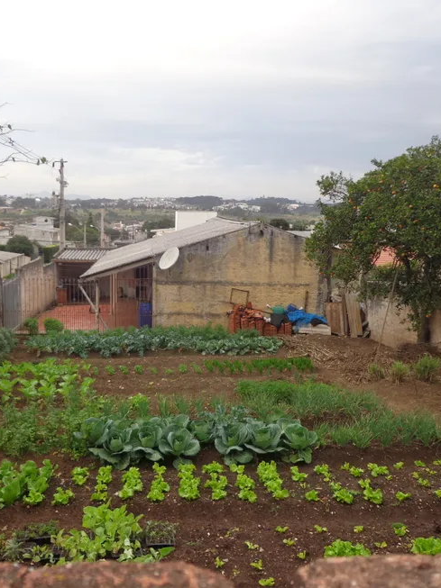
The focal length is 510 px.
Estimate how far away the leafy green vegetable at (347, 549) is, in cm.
400.4
